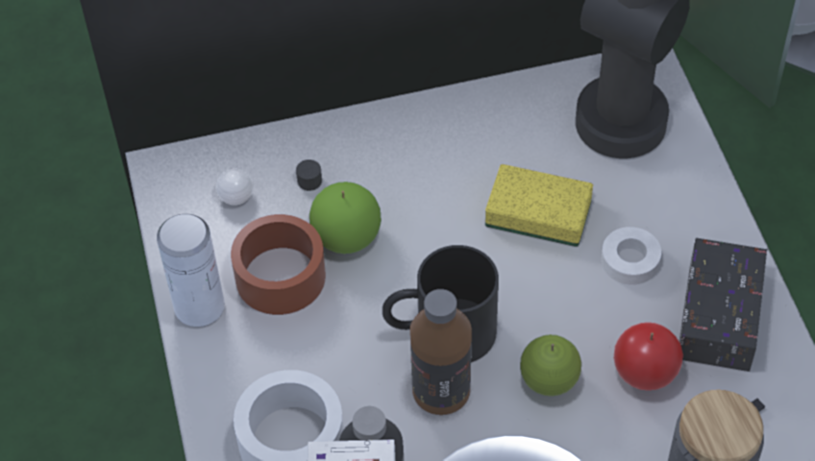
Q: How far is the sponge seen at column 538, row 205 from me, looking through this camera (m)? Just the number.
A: 1.74
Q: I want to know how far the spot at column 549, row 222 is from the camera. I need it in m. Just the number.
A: 1.73
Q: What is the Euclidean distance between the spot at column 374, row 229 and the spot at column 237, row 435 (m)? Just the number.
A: 0.28
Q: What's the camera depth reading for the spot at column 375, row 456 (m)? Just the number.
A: 1.38
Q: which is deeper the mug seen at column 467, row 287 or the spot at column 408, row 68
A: spot at column 408, row 68
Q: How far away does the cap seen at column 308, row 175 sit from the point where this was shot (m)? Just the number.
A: 1.78
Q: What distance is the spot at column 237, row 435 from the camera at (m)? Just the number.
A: 1.56
